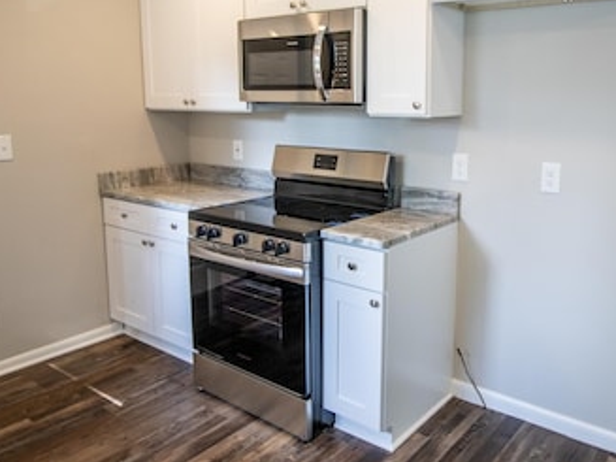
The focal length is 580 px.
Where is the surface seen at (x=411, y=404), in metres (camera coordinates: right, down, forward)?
(0.46, 0.75, 2.60)

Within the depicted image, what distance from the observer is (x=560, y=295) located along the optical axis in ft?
8.02

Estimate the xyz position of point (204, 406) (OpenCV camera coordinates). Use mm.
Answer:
(-480, 816, 2898)

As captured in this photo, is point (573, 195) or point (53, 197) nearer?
point (573, 195)

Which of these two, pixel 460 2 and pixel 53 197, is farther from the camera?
pixel 53 197

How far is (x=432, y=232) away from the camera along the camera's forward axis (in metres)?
2.50

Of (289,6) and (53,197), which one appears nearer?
(289,6)

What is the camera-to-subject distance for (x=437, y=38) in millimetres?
2308

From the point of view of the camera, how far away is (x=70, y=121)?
329 cm

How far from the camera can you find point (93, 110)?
3.38m

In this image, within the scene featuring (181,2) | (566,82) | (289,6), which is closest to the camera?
(566,82)

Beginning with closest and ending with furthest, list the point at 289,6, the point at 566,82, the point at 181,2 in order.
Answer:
the point at 566,82
the point at 289,6
the point at 181,2

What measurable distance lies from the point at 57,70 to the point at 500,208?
2.43 meters

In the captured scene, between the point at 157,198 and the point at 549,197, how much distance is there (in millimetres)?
1989

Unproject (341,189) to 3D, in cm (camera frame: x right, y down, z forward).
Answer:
(18, -22, 297)

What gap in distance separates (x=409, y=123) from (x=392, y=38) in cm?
50

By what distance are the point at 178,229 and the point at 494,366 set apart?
1.71 meters

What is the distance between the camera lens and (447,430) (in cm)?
264

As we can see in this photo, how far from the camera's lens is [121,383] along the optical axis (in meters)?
3.13

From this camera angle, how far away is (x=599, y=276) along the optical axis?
7.60 ft

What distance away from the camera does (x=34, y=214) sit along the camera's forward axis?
3248 millimetres

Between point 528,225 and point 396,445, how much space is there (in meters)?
1.09

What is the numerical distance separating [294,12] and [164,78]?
1107 mm
